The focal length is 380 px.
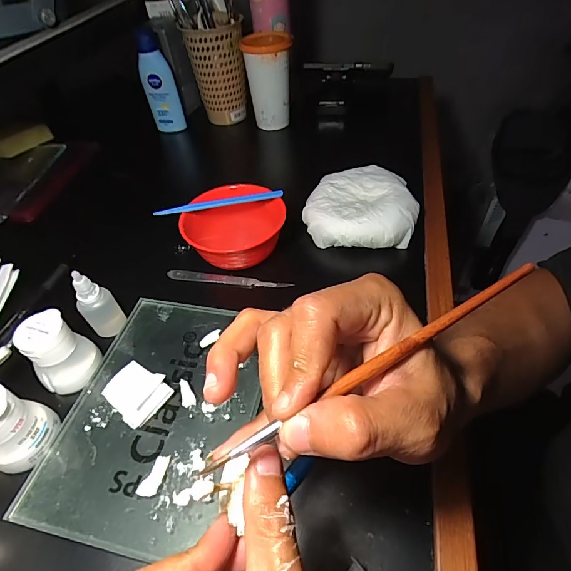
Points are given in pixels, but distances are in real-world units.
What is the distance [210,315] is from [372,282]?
8.89 inches

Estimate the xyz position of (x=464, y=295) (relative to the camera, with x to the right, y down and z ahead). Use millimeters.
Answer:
(616, 33, 1294)

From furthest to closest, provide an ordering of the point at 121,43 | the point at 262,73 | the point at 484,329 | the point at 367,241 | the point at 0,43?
the point at 121,43 → the point at 262,73 → the point at 0,43 → the point at 367,241 → the point at 484,329

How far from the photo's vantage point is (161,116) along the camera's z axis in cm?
62.8

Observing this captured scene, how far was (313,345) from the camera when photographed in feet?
0.502

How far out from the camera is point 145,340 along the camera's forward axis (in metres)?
0.353

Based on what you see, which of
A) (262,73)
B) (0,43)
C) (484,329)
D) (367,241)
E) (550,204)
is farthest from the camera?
(550,204)

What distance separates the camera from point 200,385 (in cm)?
31.9

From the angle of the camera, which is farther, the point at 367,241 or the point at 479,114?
the point at 479,114

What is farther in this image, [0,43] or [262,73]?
[262,73]

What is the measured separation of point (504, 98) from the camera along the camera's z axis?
996 mm

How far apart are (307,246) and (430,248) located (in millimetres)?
134

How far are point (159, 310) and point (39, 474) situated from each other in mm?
162

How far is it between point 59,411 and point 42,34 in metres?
0.441

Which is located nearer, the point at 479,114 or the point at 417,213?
the point at 417,213

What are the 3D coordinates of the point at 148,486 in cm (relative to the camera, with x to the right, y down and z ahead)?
(-9.5, 14.0, 26.1)

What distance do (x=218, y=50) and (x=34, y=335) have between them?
0.482 meters

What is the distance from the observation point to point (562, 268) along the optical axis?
329 mm

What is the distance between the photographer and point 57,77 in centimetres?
64.6

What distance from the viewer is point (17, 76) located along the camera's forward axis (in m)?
0.618

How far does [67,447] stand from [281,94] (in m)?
0.545

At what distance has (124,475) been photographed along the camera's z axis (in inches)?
10.80

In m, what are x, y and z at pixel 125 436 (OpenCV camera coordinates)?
(-0.124, 0.116, 0.290)
